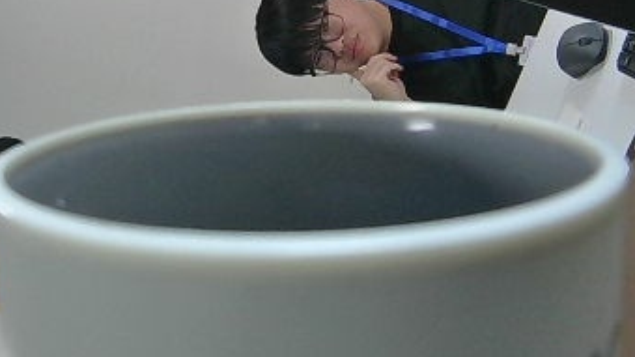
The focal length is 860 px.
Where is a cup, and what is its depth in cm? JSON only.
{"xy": [329, 313], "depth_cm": 8.7}
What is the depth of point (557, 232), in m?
0.10
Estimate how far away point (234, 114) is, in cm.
15.3
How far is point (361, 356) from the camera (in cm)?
8.8
